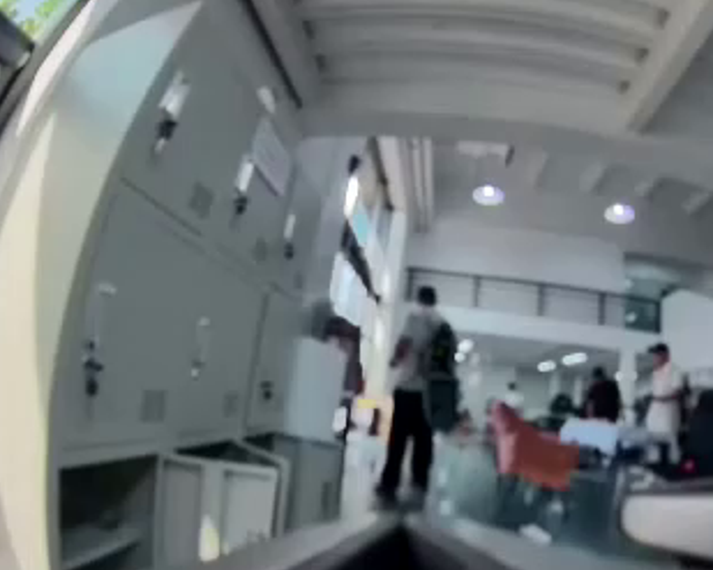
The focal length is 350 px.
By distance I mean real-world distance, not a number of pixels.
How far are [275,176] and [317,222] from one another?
388 millimetres

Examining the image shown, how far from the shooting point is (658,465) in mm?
2064

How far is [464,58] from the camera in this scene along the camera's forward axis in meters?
1.832

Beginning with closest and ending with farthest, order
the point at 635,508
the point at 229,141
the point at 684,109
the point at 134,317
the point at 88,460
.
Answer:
the point at 635,508
the point at 88,460
the point at 134,317
the point at 229,141
the point at 684,109

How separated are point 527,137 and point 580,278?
5.317 meters

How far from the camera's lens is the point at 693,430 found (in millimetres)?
1908

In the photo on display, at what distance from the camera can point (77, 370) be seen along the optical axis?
18.74 inches

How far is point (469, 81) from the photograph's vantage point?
6.332 ft

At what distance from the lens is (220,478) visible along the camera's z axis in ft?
2.120

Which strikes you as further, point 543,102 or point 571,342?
point 571,342

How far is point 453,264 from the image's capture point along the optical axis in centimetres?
648.8

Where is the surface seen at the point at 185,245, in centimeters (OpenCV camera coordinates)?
(-36.8, -9.1, 73.2)

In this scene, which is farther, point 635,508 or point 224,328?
point 224,328

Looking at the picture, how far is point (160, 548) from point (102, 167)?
0.777 metres

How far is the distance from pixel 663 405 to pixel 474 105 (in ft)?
11.512

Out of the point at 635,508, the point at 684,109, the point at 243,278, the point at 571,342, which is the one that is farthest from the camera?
the point at 571,342

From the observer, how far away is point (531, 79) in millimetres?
1774

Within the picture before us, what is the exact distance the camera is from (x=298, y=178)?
48.98 inches

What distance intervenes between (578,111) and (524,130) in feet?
1.117

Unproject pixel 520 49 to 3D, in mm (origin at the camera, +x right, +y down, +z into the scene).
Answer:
(829, -1302, 1611)

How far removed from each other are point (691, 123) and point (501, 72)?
1.255 m

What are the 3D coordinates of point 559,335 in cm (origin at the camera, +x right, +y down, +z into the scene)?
(371.1, 84.6, 565.2)

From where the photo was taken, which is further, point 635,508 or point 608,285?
point 608,285
